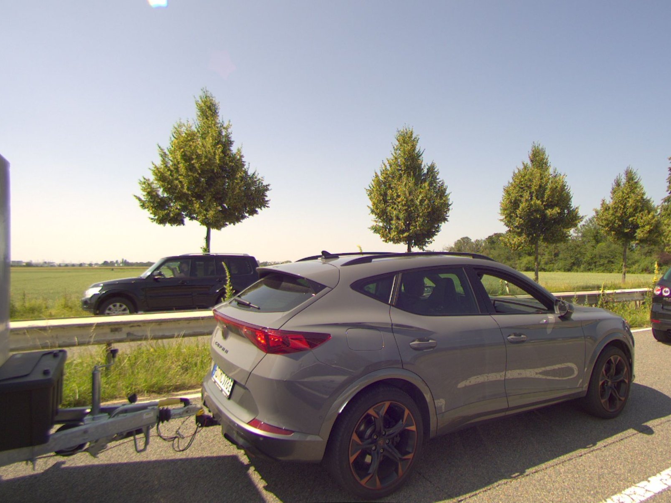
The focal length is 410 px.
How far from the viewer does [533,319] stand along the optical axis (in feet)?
11.0

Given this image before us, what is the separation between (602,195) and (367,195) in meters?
26.7

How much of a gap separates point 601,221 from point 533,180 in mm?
11922

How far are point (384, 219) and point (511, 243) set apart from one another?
38.0 feet

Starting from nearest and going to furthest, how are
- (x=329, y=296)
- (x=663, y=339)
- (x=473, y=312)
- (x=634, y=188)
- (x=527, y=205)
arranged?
(x=329, y=296)
(x=473, y=312)
(x=663, y=339)
(x=527, y=205)
(x=634, y=188)

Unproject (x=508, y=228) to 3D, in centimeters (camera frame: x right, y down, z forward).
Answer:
(1427, -184, 3332)

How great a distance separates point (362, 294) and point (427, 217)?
22926 millimetres

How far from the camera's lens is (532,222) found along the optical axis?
30895 mm

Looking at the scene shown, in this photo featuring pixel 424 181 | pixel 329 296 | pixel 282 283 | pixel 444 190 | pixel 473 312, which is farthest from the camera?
pixel 444 190

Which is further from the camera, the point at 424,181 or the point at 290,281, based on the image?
the point at 424,181

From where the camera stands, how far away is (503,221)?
3315cm

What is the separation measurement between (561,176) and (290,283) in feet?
106

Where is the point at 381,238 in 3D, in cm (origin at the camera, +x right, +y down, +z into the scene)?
(273, -74, 2446)

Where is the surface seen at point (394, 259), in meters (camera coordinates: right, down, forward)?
(0.44, 0.06, 3.08)

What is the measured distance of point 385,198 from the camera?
2525cm

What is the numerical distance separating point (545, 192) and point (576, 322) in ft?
96.9

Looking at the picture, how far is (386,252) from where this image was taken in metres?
3.63

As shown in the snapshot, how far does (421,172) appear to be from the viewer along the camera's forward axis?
85.1 ft

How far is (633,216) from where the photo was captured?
35.0m

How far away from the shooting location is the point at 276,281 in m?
2.98

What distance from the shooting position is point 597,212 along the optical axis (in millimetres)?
37016

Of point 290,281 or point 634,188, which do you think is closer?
point 290,281
